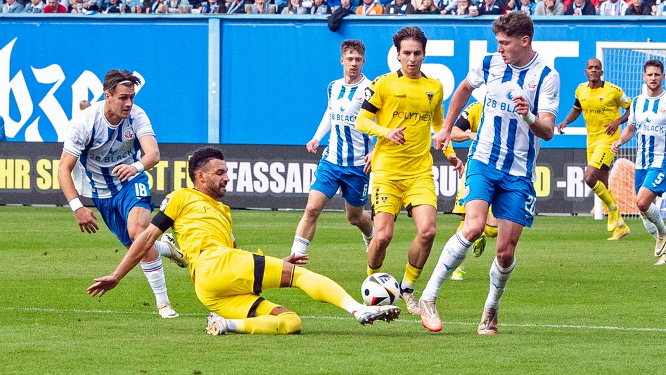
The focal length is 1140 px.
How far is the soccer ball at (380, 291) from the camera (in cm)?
780.9
